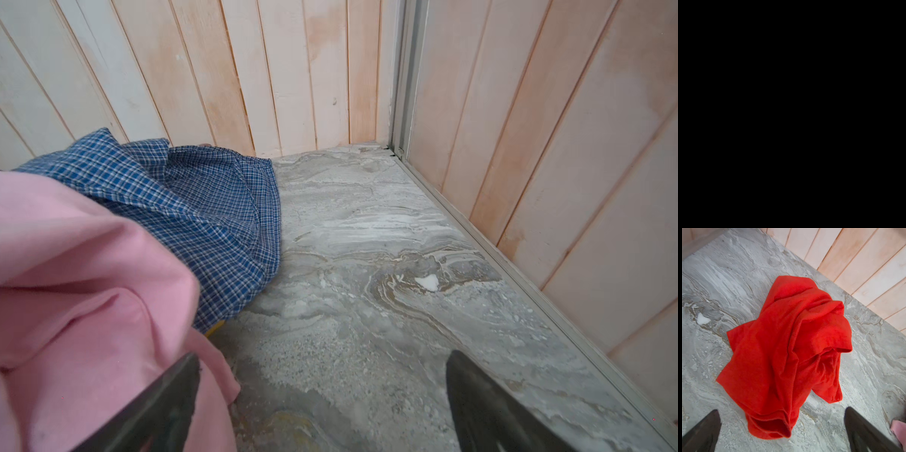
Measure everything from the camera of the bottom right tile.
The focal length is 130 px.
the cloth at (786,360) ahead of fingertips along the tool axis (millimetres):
89
